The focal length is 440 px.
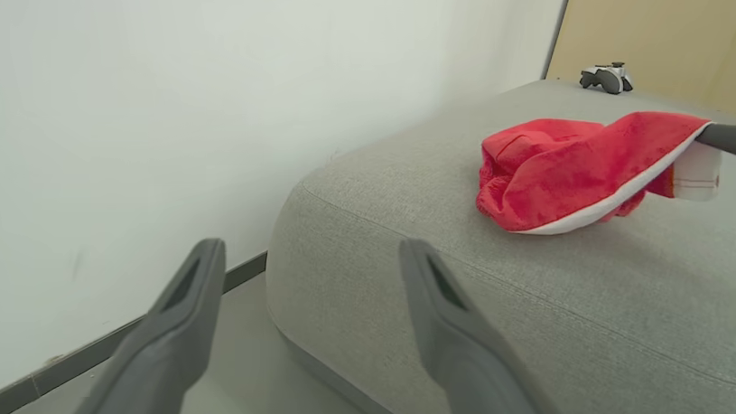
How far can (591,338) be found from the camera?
1.333 feet

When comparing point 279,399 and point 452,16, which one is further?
point 452,16

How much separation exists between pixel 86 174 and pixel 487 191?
0.55 meters

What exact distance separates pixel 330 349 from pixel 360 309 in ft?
0.32

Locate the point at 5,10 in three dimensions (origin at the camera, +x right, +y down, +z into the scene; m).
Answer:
(-0.415, -0.228, 0.457)

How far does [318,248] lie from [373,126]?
0.65 m

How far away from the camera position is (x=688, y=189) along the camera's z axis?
0.44 metres

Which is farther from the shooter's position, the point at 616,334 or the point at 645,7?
the point at 645,7

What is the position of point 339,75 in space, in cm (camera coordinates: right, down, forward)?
(-6.3, -28.7, 96.3)

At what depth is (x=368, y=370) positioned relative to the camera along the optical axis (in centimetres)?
55.5

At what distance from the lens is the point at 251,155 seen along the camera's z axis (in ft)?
2.76

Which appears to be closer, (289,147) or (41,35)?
(41,35)

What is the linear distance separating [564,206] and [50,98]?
61.9 centimetres

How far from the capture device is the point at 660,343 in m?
0.39

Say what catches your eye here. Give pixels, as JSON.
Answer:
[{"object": "small dark-and-white gadget", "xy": [605, 78]}]

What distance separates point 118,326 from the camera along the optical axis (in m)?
0.72

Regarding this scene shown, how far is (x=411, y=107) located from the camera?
1263 mm

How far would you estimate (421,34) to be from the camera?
3.852 feet
